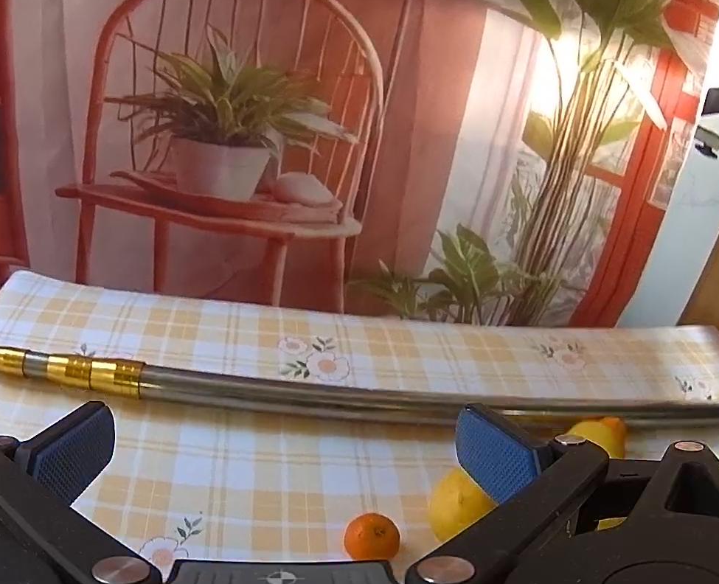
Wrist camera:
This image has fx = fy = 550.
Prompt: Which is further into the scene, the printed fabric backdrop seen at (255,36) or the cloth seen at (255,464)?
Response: The printed fabric backdrop

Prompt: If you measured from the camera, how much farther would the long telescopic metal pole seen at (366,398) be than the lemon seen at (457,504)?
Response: 0.094 meters

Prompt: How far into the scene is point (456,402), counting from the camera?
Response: 0.439 meters

